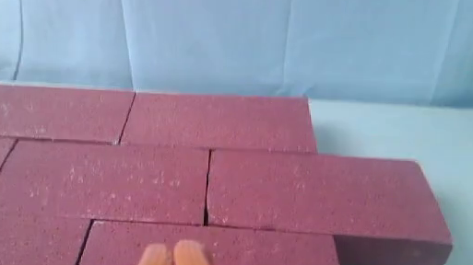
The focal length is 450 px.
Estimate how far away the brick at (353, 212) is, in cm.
44.4
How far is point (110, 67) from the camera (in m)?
0.741
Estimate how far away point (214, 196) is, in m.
0.484
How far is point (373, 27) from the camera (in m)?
0.640
